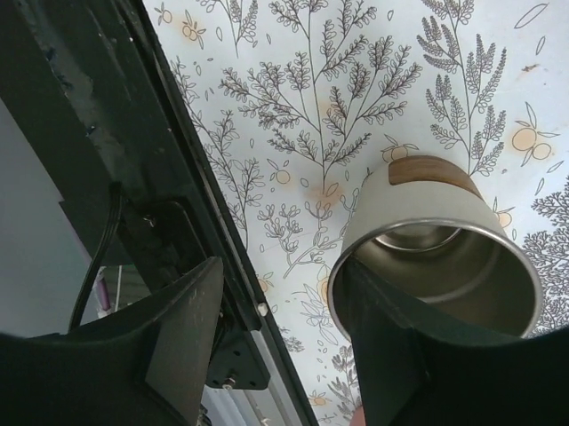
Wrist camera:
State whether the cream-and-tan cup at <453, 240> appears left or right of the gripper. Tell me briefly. Right.
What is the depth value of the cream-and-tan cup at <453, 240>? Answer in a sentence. It's about 19.7 cm away.
